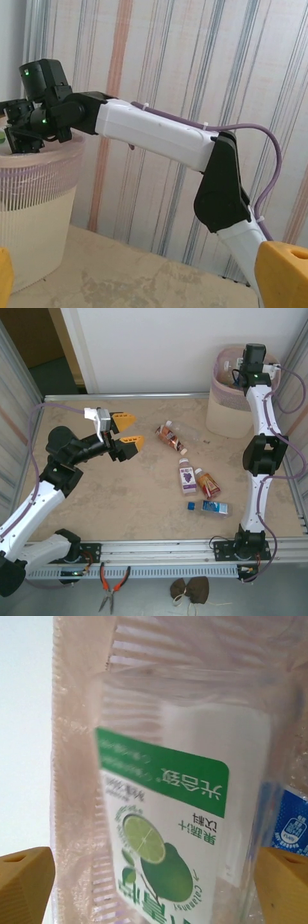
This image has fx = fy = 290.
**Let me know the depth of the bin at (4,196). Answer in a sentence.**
The camera depth at the bin at (4,196) is 48.1 centimeters.

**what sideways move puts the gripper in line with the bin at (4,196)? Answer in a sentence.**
The left/right gap between the gripper fingers and the bin at (4,196) measures 20.8 centimeters left.

